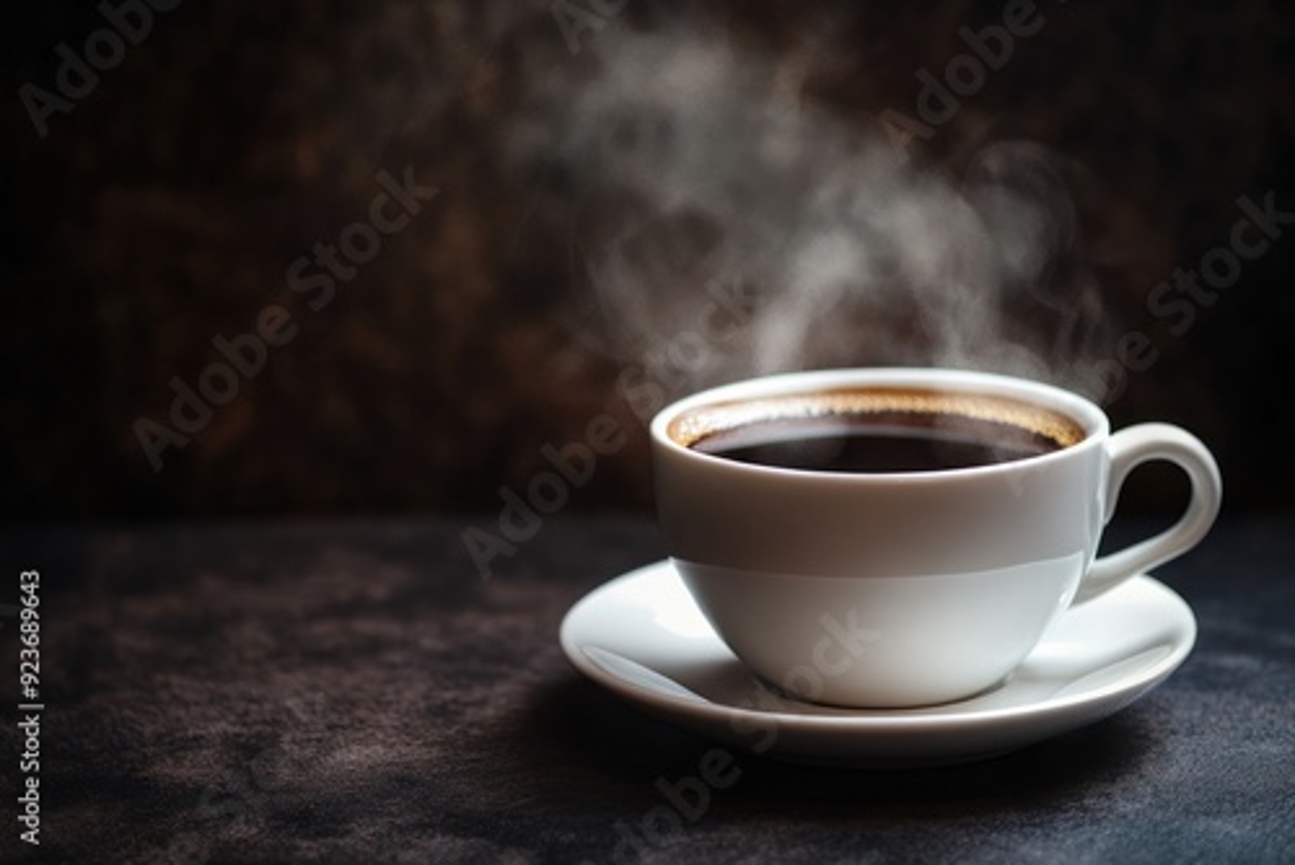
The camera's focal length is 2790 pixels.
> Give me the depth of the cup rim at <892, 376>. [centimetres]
70.3 cm.
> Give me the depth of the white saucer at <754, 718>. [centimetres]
61.3 cm.
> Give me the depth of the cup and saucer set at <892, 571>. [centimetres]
62.4 cm.
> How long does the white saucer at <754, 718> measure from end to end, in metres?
0.141 m.
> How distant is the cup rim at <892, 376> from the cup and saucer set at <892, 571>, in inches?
3.6 in.
